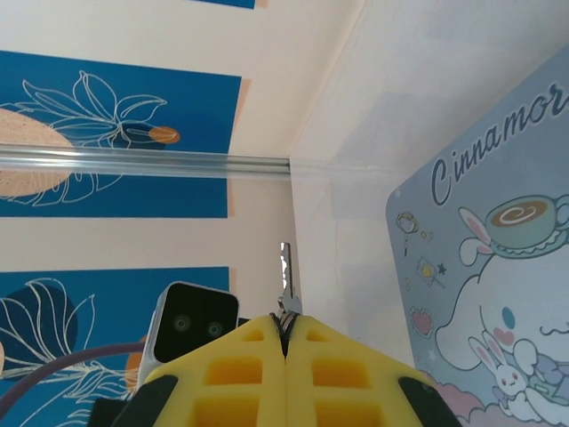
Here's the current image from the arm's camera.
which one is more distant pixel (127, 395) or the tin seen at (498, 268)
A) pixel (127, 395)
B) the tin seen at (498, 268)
A

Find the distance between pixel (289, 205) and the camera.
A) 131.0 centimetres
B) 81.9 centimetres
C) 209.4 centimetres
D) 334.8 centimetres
B

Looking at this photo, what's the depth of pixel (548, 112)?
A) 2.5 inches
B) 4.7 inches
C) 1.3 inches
B

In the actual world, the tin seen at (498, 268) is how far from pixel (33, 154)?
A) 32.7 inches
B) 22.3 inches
A

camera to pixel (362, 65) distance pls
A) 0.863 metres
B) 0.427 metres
B

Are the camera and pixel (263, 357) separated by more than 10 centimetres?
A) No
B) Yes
A

